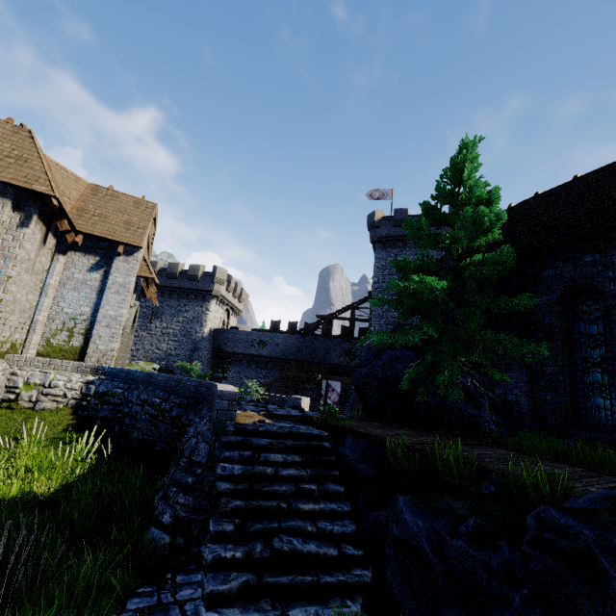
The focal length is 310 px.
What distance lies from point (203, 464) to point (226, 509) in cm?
110

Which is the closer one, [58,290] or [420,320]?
[420,320]

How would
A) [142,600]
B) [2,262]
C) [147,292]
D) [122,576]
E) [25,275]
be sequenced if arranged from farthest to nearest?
[147,292]
[25,275]
[2,262]
[122,576]
[142,600]

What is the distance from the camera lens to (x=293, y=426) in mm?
6844

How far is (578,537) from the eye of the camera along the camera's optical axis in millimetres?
2439

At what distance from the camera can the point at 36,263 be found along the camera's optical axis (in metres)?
11.3

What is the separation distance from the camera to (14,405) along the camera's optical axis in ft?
32.6

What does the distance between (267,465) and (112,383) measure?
7858 millimetres

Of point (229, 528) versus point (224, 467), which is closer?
point (229, 528)

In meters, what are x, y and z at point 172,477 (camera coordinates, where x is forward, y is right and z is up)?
(5.51, -2.42, -3.04)

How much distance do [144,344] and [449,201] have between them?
33.8 metres

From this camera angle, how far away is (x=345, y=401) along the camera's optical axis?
30.7m

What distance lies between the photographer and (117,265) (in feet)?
44.8

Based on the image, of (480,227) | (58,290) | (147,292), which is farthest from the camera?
(147,292)

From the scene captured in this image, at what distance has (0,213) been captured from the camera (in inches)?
385

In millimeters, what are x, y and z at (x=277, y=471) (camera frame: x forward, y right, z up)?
(5477, -539, -2901)

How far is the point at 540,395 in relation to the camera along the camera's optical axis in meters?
9.20

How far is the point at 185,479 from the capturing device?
5.39 metres

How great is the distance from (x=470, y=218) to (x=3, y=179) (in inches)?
563

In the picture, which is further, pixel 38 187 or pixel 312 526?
pixel 38 187

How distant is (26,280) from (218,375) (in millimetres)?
25177

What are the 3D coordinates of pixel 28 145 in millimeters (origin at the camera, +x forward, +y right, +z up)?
(11320, -10277, 5961)

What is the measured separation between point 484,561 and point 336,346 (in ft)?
94.6
